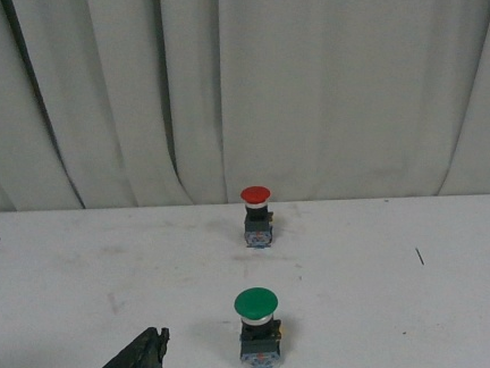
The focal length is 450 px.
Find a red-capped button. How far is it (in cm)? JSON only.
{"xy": [253, 194], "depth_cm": 58.1}
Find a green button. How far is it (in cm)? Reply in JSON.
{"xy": [255, 302], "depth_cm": 39.9}
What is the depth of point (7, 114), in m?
0.61
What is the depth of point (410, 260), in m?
0.58
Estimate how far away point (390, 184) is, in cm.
70.4
